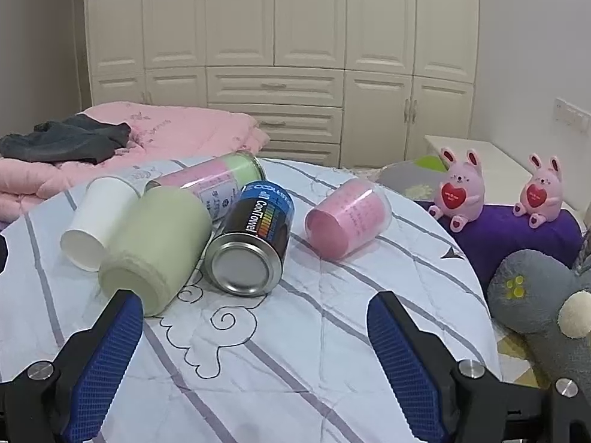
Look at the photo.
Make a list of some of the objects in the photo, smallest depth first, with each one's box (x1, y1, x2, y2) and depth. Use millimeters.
light green cylinder: [99, 186, 211, 316]; 269 mm
black metal can: [204, 181, 295, 296]; 287 mm
pink plastic cup: [305, 178, 392, 261]; 342 mm
white paper cup: [60, 177, 139, 272]; 350 mm
pink rabbit toy: [513, 154, 563, 229]; 648 mm
pink rabbit toy: [429, 148, 484, 232]; 659 mm
purple cushion: [451, 205, 583, 291]; 662 mm

